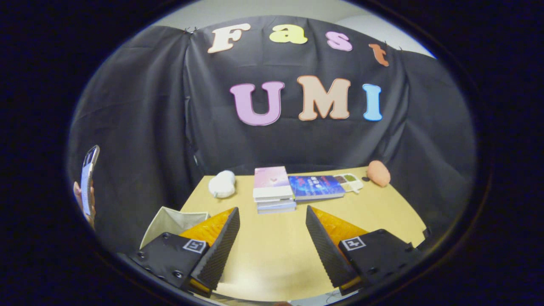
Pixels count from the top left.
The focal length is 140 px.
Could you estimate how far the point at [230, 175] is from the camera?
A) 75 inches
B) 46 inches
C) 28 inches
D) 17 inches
C

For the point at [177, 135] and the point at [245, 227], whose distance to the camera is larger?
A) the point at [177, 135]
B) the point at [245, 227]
A

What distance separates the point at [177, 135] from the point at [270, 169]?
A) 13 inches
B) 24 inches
B

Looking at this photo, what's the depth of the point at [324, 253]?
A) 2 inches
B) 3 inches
B

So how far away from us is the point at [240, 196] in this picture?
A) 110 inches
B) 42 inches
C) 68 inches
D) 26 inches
D

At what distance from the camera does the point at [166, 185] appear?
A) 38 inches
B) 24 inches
B

